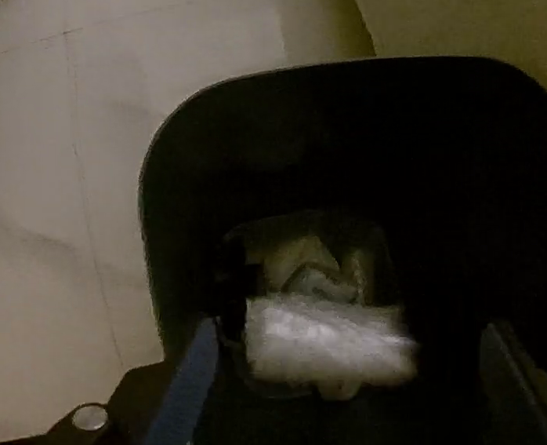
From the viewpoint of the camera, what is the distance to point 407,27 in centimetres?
35.1

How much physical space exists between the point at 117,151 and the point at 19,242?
0.144 m

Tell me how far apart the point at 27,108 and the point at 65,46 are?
8.3 cm

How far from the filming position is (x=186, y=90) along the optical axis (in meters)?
0.497

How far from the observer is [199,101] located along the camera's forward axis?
19.9cm

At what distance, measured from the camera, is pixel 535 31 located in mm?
221

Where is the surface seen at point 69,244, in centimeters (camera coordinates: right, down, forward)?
(-21.0, 2.4, 46.2)

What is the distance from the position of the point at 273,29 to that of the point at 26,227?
1.139ft

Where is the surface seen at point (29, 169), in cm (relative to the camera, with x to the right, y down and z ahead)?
(-26.3, -5.3, 46.7)

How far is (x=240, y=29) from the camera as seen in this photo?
514 mm

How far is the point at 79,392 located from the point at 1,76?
35.6 centimetres

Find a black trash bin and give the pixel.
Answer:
[506, 166]

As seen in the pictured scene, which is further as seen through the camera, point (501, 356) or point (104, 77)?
point (104, 77)

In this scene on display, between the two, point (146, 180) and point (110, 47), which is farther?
point (110, 47)

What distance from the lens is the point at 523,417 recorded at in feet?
0.258

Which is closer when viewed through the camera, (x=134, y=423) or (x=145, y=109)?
(x=134, y=423)

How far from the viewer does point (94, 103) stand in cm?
48.5

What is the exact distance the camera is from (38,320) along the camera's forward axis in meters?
0.448
